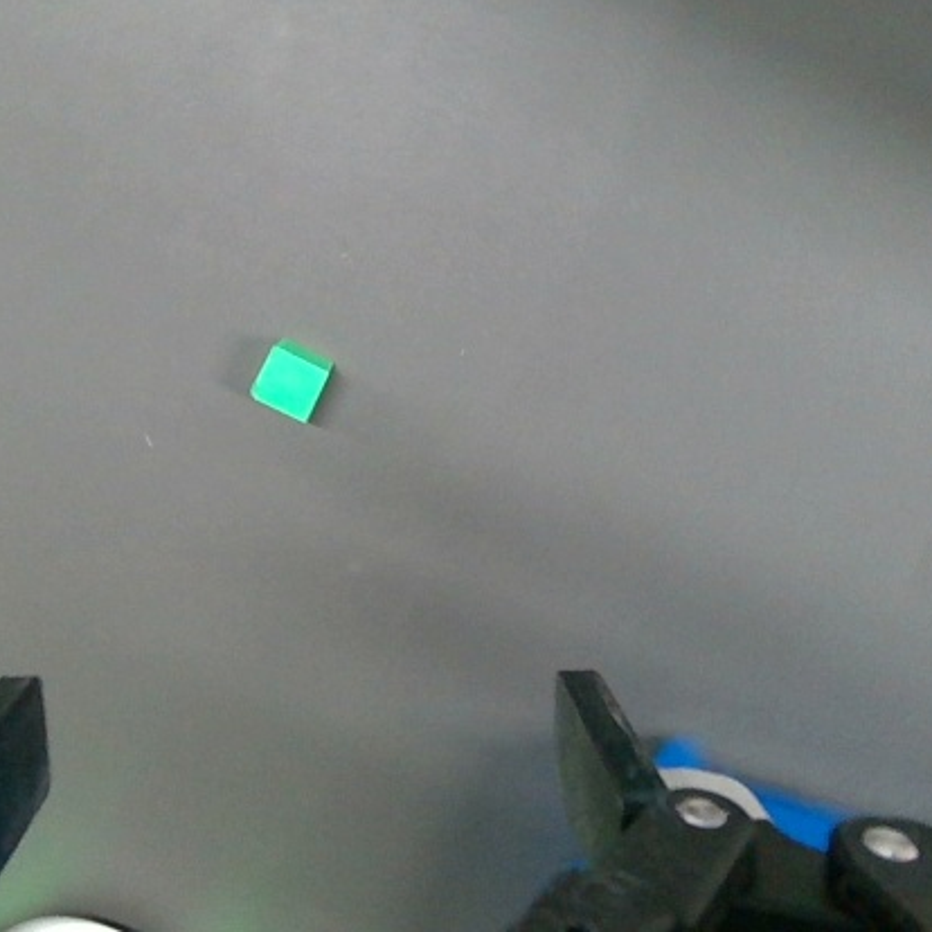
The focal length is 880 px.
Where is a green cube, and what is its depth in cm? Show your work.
Position in the image: (293, 379)
Edge pixels: (277, 411), (308, 349)
Apparent span = √((308 − 277)² + (411 − 349)²) = 69 px
Real span ≈ 4.4 cm
Depth = focal length × real span ÷ apparent span = 880 × 4.4 ÷ 69 = 56.1 cm
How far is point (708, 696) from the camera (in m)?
0.590
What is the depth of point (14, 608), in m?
0.608
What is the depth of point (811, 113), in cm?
51.0
